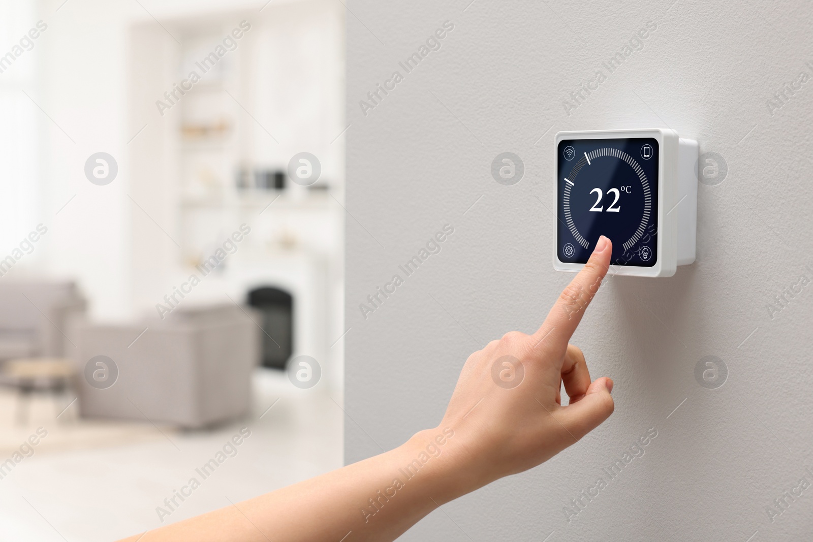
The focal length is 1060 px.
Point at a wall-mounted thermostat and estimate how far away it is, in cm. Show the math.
Location: (627, 200)
Edges: (557, 164), (695, 234)
Size in pixels = sqrt((695 - 557)^2 + (234 - 164)^2) = 155 px
Actual size: about 9.0 cm
Depth = focal length * actual size / size in pixels = 1060 * 9.0 / 155 = 61.5 cm
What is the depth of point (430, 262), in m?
0.753
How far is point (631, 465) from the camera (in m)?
0.667
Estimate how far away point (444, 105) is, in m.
0.738
